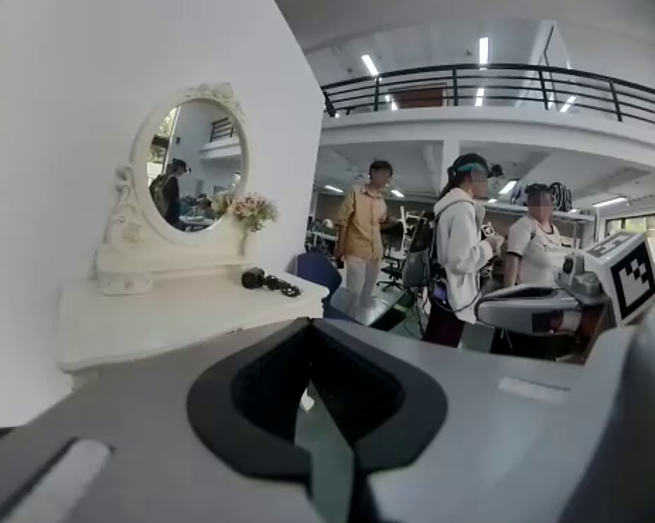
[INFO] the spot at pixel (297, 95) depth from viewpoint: 1.07 m.
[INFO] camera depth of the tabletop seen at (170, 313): 0.54 m.
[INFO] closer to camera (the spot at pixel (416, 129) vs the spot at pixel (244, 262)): The spot at pixel (244, 262).
